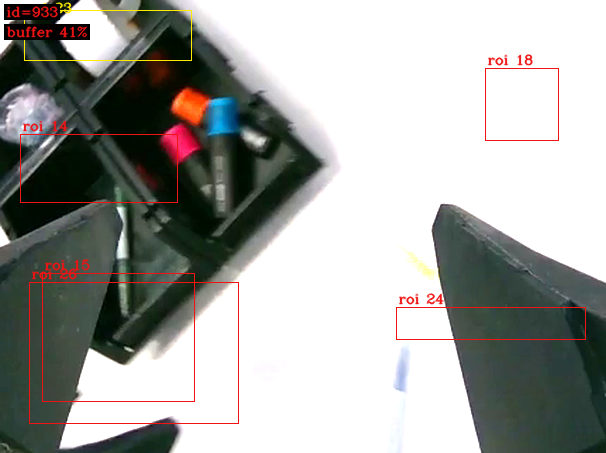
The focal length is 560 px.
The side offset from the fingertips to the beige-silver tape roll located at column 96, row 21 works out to 7in to the left.
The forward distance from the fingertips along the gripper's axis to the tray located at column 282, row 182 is 7in.
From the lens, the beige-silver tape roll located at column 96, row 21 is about 19in away.
